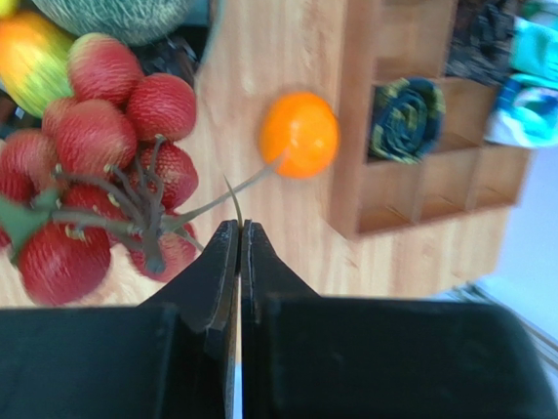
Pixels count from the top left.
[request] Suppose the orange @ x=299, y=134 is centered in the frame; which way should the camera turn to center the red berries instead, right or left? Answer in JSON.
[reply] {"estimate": "left"}
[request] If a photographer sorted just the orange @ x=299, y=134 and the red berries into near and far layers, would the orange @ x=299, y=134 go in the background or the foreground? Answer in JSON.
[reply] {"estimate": "the background"}
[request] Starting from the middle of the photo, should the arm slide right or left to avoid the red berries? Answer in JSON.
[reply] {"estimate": "right"}
